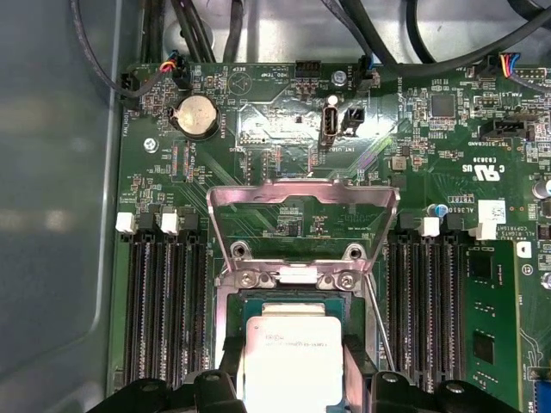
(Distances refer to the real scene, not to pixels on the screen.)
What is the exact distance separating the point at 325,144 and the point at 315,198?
27 mm

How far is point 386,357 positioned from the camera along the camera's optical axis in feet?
0.52

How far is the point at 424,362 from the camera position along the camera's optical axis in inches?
6.16

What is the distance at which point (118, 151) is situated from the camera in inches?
6.82

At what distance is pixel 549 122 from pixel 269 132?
139mm

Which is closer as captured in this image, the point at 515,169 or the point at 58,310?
the point at 58,310

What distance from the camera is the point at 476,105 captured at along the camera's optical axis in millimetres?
170

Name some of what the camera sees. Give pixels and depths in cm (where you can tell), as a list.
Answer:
- thin wire lever [380,324]
- silvery cover [301,194]: 16.5 cm

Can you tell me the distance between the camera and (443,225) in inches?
5.90

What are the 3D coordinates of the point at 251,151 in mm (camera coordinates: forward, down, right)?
(171, -30, -11)

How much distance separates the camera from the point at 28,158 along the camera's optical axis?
11.5 cm

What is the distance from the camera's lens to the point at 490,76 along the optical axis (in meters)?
0.17

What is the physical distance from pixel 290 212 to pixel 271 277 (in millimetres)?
33

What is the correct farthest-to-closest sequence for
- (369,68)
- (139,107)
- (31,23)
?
(139,107) > (369,68) > (31,23)

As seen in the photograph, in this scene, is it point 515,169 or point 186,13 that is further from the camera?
point 186,13

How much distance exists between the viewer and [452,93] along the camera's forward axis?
171 millimetres

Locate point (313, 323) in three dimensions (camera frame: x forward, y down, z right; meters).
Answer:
(0.151, 0.050, 0.018)

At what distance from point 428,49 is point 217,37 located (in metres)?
0.12
